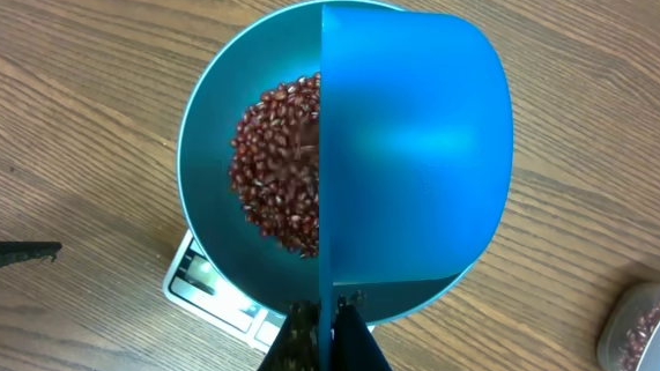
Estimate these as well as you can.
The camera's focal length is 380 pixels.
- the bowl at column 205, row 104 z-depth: 19.6 cm.
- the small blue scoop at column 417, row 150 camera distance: 8.7 cm.
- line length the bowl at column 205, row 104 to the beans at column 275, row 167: 5.6 cm.
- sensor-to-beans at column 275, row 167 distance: 22.9 cm.
